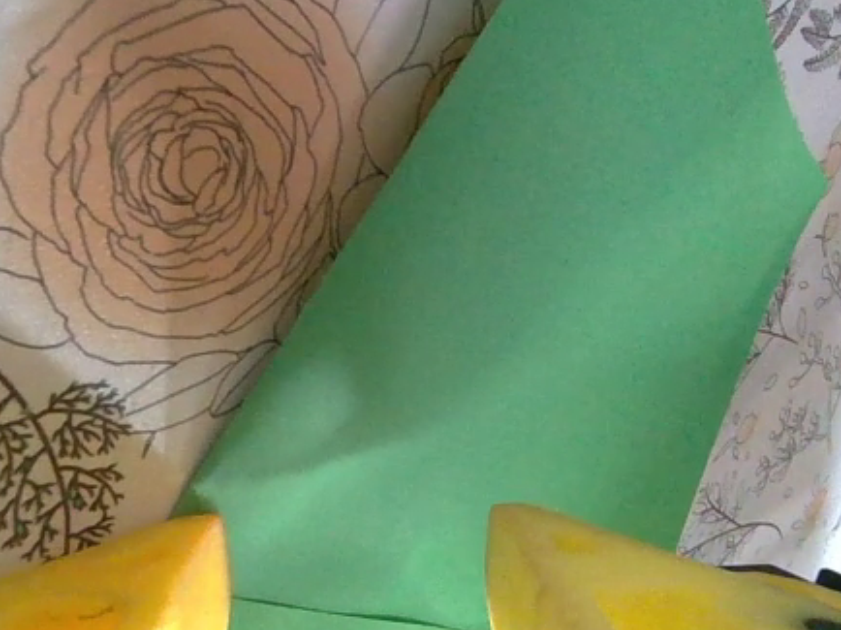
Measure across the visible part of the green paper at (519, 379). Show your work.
Actual span ≈ 11.2 cm
Endpoints: (368, 613), (760, 8)
Span in the image = √((760 − 368)² + (613 − 8)²) = 721 px
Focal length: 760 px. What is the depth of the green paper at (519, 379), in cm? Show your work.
Depth = focal length × actual span / span in the image = 760 × 11.2 / 721 = 11.8 cm
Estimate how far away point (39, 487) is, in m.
0.077
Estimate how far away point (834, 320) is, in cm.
21.0
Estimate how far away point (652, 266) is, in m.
0.125
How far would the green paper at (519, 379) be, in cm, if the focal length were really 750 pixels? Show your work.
Depth = focal length × actual span / span in the image = 750 × 11.2 / 721 = 11.7 cm
